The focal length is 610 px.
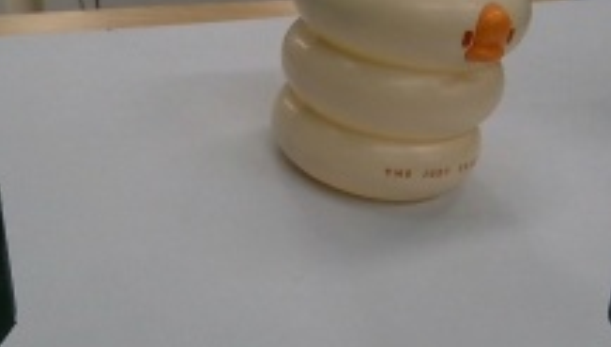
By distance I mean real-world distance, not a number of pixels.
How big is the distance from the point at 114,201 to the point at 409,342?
0.132 m

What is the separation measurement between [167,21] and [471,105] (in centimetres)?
32.0

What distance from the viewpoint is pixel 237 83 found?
37.1 cm

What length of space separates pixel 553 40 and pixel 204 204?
0.397 metres

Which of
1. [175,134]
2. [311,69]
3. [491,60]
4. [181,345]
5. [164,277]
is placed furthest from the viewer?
[175,134]

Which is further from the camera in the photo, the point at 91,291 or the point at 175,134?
the point at 175,134

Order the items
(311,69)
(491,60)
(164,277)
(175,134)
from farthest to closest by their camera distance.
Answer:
(175,134)
(311,69)
(491,60)
(164,277)

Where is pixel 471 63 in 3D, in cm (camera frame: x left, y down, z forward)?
(-6.5, -4.3, 25.0)

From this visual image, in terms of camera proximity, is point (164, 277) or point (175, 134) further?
point (175, 134)

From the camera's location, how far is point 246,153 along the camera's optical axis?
0.302 metres

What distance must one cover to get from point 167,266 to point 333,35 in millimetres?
114

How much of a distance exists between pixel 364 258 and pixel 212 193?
7.3 centimetres

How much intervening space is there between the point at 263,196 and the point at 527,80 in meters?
0.260

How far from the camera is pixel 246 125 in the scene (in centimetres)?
32.7

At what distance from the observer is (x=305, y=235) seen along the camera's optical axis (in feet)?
0.832

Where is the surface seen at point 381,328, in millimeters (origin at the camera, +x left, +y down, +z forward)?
(-26, 54, 216)

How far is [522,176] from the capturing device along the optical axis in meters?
0.330

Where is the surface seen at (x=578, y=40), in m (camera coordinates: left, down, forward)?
(-0.233, -0.113, 0.550)

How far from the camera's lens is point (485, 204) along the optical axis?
0.300 metres

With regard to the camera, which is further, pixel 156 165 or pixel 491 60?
pixel 156 165

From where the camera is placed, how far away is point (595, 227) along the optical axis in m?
0.299

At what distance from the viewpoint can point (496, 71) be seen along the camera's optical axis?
0.889ft

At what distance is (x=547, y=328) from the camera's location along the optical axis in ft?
0.762
